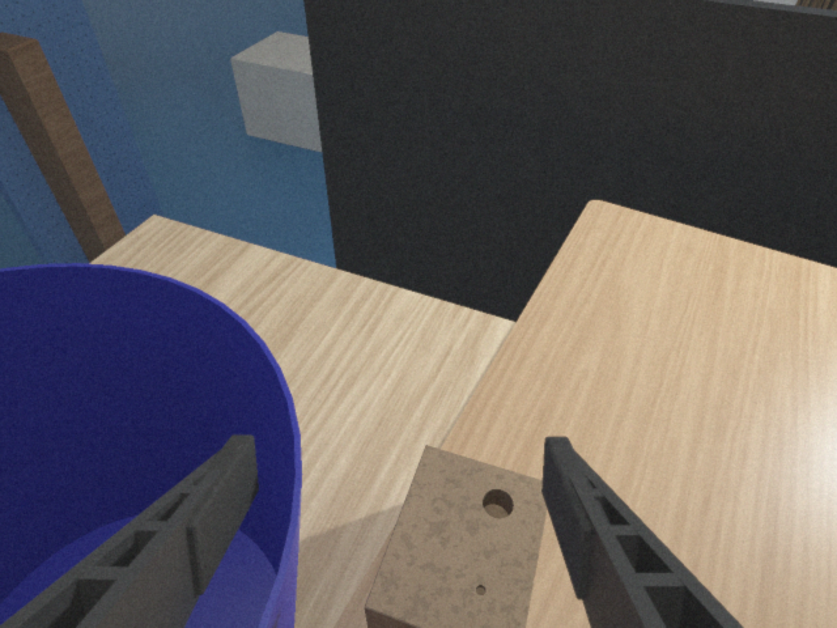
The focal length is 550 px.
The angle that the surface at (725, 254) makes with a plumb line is 90 deg.
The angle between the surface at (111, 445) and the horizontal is 81 deg.
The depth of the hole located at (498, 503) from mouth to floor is 16 millimeters.
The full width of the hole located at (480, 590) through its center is 4 millimeters.
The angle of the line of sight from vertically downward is 45 deg.
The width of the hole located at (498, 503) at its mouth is 15 millimeters.
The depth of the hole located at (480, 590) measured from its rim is 3 millimeters.
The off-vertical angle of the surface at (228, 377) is 9 deg.
